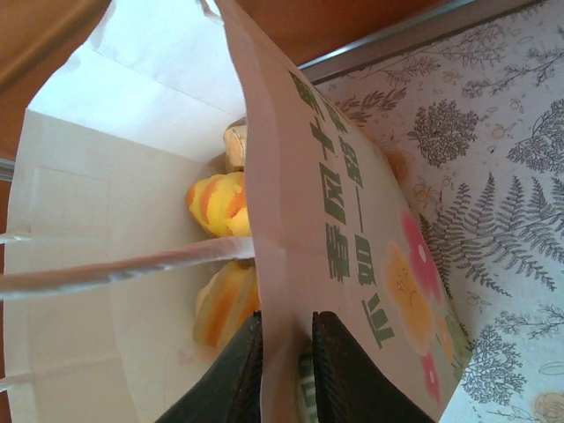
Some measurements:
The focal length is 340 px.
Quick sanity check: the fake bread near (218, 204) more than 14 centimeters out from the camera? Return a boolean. true
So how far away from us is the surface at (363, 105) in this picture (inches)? approx. 14.3 inches
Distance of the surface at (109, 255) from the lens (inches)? approx. 8.0 inches
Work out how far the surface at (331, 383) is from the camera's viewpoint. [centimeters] approx. 6.5 centimeters
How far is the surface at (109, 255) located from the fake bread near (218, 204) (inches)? approx. 2.8 inches
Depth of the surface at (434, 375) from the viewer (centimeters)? approx. 18.5 centimeters
